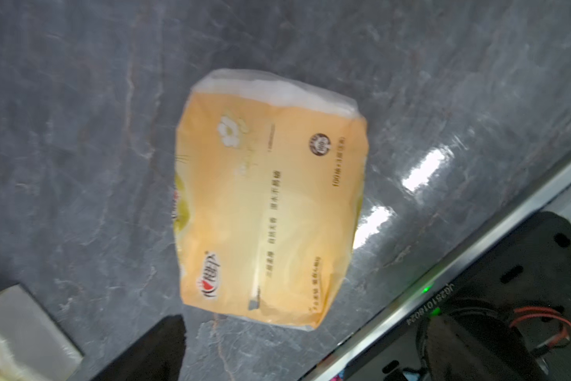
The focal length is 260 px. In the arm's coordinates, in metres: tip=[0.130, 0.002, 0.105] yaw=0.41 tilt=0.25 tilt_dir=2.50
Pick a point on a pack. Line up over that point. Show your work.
Pack: at (272, 199)
Where the gripper would land: (324, 253)
Error right in the picture ≈ -0.029 m
Error up in the picture ≈ 0.030 m
Picture right, in the arm's axes = (cos(yaw), sin(yaw)) = (cos(0.41), sin(0.41)) = (0.917, 0.399)
Picture up, in the arm's axes = (-sin(yaw), cos(yaw)) = (-0.399, 0.917)
Move = error right × picture right + error up × picture up = -0.029 × (0.917, 0.399) + 0.030 × (-0.399, 0.917) = (-0.039, 0.016) m
Target = tip + move = (0.130, 0.002) + (-0.039, 0.016) = (0.091, 0.018) m
Distance to move = √((-0.039)² + 0.016²) = 0.042 m
Lined up already (within 0.02 m)? 0.042 ≥ 0.02, so no
